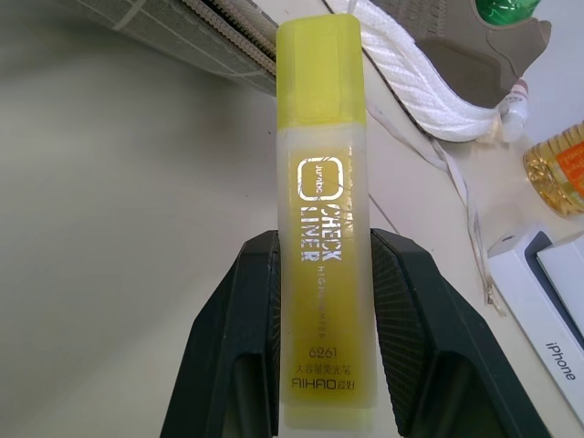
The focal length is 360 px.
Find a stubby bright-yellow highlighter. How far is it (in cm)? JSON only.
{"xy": [322, 210], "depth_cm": 9.2}
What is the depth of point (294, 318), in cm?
8.8
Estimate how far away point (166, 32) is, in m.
0.118
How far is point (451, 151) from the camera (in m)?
0.341
